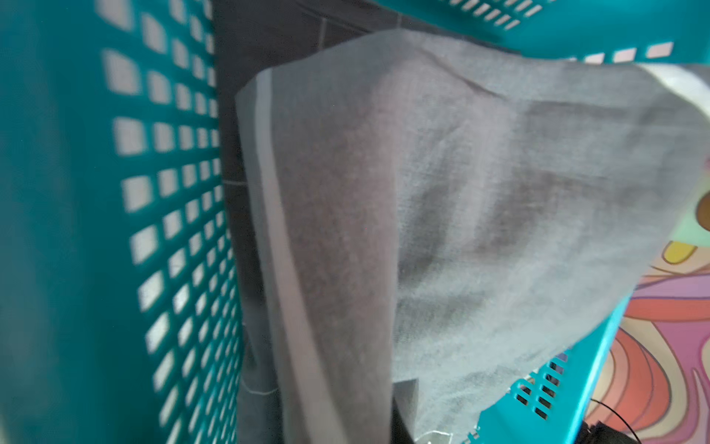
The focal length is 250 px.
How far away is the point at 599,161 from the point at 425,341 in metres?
0.095

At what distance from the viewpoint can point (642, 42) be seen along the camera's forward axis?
0.348 feet

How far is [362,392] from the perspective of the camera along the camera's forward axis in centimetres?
6.4

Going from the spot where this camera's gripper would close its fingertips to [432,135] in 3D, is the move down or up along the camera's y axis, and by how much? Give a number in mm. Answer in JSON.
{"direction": "up", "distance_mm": 76}

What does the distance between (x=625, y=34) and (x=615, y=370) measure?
0.743 metres

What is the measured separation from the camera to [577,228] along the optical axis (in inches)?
3.60

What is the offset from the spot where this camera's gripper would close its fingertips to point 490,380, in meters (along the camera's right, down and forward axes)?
(0.071, 0.029, 0.034)

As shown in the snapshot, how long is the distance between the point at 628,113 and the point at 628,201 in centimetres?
3.6

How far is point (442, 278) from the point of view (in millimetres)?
92

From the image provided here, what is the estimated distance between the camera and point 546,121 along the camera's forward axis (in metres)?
0.096

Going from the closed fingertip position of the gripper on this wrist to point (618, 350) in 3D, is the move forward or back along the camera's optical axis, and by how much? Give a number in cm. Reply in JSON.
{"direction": "forward", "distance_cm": 44.5}

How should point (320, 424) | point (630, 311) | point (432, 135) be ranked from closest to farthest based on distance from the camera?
point (320, 424) < point (432, 135) < point (630, 311)

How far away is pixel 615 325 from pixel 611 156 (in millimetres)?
123

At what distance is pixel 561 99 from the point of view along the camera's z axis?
100 millimetres

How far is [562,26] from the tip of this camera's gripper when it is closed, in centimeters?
17.4

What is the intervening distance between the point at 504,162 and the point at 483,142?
1.2cm

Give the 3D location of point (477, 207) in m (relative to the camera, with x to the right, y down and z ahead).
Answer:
(0.044, -0.004, 0.089)

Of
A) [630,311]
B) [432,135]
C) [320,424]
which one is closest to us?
[320,424]

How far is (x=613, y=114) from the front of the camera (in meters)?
0.102

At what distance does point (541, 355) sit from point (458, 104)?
0.123 meters

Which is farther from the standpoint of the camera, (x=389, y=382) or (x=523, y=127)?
(x=523, y=127)

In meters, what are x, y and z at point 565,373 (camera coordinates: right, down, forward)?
(0.161, 0.111, 0.189)

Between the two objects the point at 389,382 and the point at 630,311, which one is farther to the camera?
the point at 630,311

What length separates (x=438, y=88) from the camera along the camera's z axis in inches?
3.21

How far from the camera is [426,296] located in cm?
9.4

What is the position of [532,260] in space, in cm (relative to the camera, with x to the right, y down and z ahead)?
(6.6, 1.4, 9.2)
